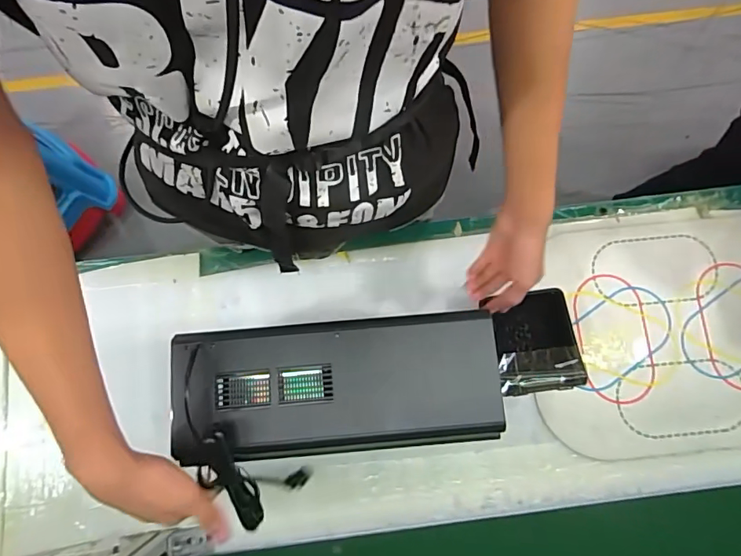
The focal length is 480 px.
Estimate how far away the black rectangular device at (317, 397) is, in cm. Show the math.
Opposite edges: (171, 402), (498, 372)
Real span ≈ 36.1 cm
Apparent span = √((498 − 171)² + (402 − 372)²) = 328 px
Depth = focal length × real span / apparent span = 480 × 36.1 / 328 = 52.8 cm
